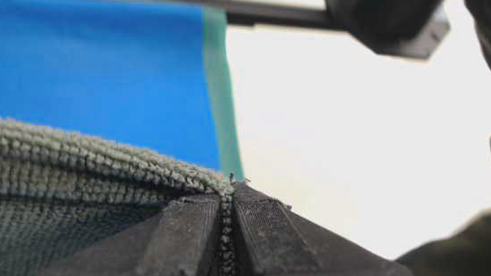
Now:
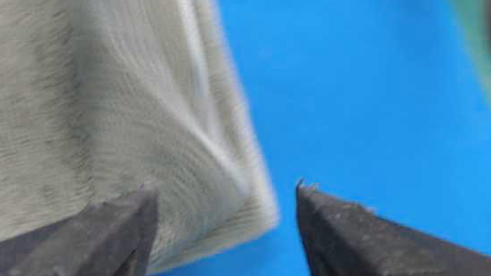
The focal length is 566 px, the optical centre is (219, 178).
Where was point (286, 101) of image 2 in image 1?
out of view
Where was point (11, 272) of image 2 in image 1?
on the gripper
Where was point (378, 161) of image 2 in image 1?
out of view
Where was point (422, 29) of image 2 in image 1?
out of view
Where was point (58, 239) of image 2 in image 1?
on the gripper
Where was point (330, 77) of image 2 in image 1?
out of view
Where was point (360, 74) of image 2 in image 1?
out of view
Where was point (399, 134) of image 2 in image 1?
out of view
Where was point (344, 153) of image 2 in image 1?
out of view
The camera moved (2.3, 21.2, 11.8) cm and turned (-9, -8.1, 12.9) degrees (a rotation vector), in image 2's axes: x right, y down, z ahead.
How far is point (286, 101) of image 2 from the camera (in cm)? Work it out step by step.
Same point in image 1: out of view, so can't triangulate
Depth by eye ≈ 22.3 cm
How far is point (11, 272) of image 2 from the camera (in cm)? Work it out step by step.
Same point in image 1: it moves with the camera, so can't triangulate
Depth by eye ≈ 8.3 cm
